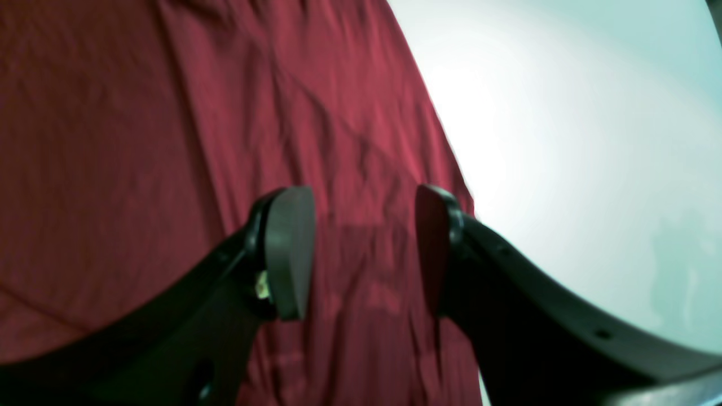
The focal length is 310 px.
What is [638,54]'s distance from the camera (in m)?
0.347

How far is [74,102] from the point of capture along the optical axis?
0.215m

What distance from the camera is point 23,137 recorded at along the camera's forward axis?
208mm

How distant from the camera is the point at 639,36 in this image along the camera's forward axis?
356 millimetres

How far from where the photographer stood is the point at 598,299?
0.259m

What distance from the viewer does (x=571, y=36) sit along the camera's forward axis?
328mm

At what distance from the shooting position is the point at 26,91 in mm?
210

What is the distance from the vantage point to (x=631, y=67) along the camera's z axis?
0.338 meters

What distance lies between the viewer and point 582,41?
33.0 cm
